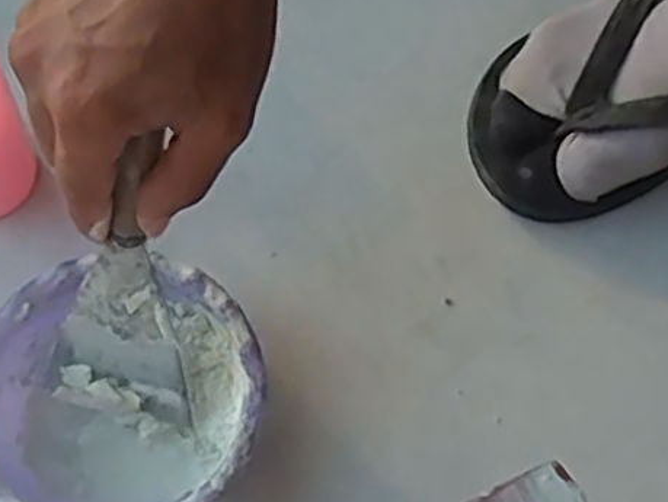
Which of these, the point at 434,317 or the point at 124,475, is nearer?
the point at 124,475

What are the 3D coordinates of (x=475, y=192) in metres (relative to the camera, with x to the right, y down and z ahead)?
(0.076, -0.032, 0.501)

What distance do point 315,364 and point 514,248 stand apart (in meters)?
0.12

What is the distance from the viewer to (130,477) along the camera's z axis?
423mm

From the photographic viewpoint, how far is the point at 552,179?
473 millimetres

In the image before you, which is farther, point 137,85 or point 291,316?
point 291,316

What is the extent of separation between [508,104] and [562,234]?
75 mm

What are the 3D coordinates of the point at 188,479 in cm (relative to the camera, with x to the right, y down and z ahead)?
(-6.7, 10.4, 42.3)

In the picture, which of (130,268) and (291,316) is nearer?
(130,268)

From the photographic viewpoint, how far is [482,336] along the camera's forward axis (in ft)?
1.54

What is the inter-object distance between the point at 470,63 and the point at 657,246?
0.15m

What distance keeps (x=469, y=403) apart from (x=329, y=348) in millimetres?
73

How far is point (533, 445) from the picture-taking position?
44.9cm

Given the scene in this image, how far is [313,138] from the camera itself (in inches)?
20.18

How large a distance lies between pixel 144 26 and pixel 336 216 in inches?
8.82

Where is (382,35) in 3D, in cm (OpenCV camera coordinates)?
(2.8, -12.7, 53.7)

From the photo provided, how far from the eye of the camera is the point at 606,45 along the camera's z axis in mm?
478

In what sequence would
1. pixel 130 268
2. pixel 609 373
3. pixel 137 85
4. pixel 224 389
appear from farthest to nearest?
pixel 609 373 > pixel 224 389 > pixel 130 268 > pixel 137 85

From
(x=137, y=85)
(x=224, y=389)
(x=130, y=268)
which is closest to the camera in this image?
(x=137, y=85)

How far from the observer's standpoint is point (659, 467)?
1.488ft

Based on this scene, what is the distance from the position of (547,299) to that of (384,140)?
12.4 centimetres

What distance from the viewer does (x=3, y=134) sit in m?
0.43

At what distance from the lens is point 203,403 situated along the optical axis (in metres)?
0.43
